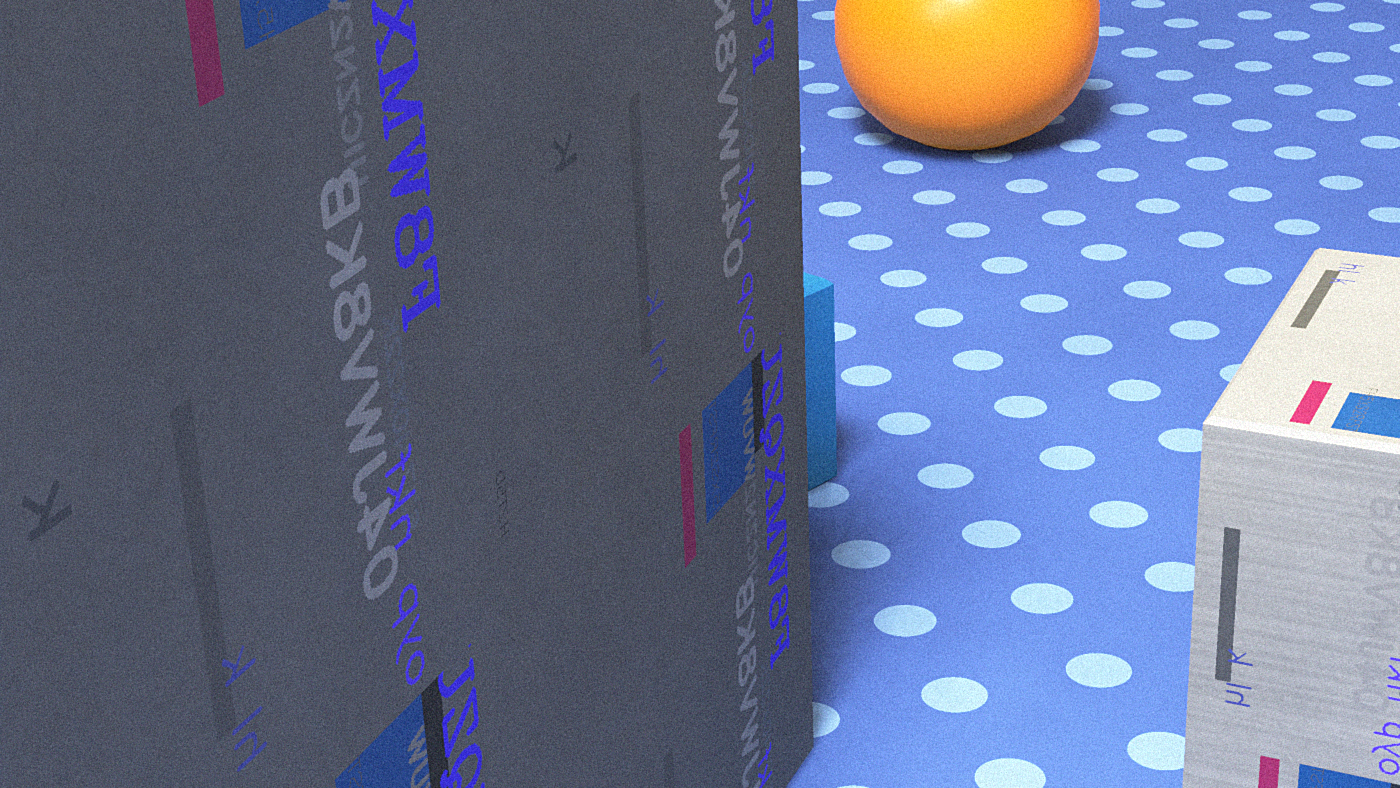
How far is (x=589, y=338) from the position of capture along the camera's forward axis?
26.0cm

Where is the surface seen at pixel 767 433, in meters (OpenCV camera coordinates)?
(0.009, 0.005, 0.316)

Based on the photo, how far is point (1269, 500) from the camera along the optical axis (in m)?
0.283

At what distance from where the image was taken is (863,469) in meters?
0.440

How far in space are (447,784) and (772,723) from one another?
3.88 inches

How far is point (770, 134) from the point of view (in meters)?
0.303

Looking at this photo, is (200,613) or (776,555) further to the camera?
(776,555)

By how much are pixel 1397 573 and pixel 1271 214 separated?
28.8 centimetres

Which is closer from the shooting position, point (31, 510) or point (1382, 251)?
point (31, 510)

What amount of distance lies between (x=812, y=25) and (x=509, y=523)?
1.617 ft

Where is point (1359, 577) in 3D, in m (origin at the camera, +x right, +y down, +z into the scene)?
(0.080, 0.022, 0.281)

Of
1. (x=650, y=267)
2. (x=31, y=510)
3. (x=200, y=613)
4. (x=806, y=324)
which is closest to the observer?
(x=31, y=510)

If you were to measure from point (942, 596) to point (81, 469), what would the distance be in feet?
0.770

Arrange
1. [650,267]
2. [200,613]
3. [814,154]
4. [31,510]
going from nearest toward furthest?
[31,510], [200,613], [650,267], [814,154]

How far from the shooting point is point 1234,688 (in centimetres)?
29.5

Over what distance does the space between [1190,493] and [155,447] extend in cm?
27.3

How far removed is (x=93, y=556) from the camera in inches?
7.16

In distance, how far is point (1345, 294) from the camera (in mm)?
316

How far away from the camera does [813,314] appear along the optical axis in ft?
1.369

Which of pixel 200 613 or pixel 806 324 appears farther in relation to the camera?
pixel 806 324

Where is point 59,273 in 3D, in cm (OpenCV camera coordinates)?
(-4.8, -0.9, 17.4)

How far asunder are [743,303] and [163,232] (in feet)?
0.415

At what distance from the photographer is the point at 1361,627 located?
0.284 metres
